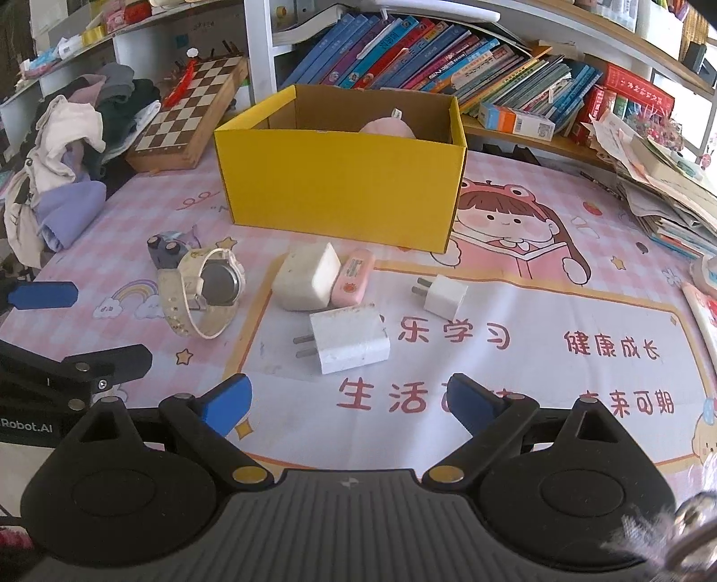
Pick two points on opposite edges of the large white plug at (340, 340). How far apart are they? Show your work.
True size ≈ 4.5 cm
Endpoints: (334, 309), (347, 369)
Size in the image = √((347 - 334)² + (369 - 309)²) = 61 px
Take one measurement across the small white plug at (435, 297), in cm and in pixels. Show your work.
True size ≈ 3.2 cm
Endpoints: (429, 311), (445, 277)
Size in the image = √((445 - 429)² + (311 - 277)²) = 38 px
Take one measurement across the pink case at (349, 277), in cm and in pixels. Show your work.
True size ≈ 2.6 cm
Endpoints: (339, 274), (367, 284)
Size in the image = √((367 - 339)² + (284 - 274)²) = 30 px
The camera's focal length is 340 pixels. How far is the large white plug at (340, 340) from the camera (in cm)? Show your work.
Depth = focal length · true size / size in the image = 340 · 4.5 / 61 = 25.1 cm
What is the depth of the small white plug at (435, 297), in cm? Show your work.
Depth = focal length · true size / size in the image = 340 · 3.2 / 38 = 28.6 cm
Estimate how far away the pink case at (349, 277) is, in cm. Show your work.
Depth = focal length · true size / size in the image = 340 · 2.6 / 30 = 29.5 cm
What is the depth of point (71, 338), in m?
0.257
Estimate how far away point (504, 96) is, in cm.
51.0
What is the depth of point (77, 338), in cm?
25.8
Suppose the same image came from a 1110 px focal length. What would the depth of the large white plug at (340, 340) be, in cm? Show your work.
Depth = focal length · true size / size in the image = 1110 · 4.5 / 61 = 81.9 cm
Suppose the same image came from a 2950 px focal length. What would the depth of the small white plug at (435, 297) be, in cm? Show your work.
Depth = focal length · true size / size in the image = 2950 · 3.2 / 38 = 248.4 cm
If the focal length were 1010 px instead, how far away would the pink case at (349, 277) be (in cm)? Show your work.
Depth = focal length · true size / size in the image = 1010 · 2.6 / 30 = 87.5 cm
